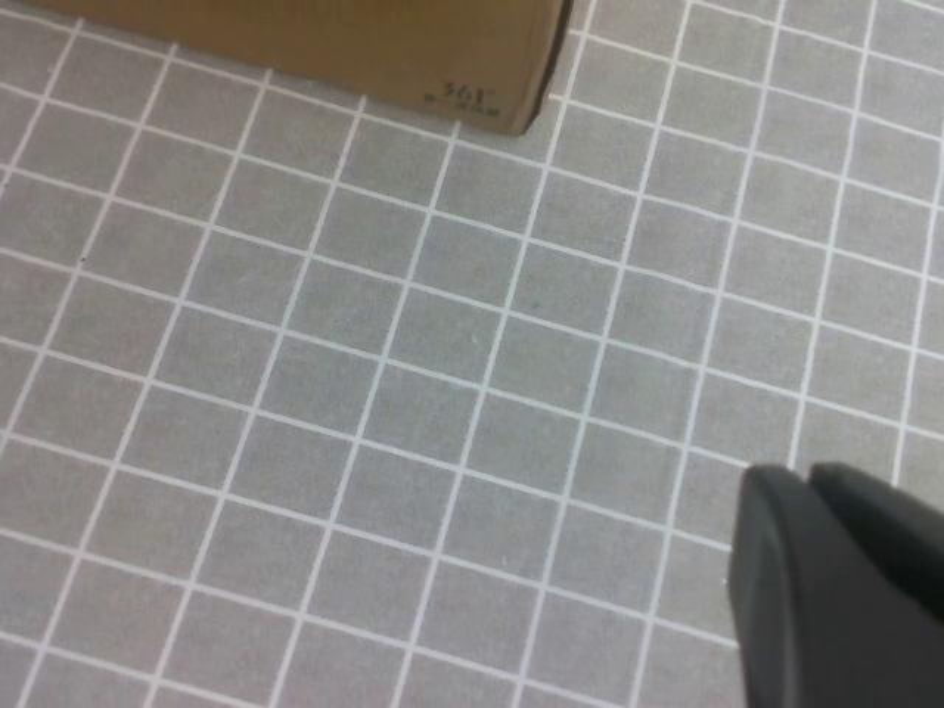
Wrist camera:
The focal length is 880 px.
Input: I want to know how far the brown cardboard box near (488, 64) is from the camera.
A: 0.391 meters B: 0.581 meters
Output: A
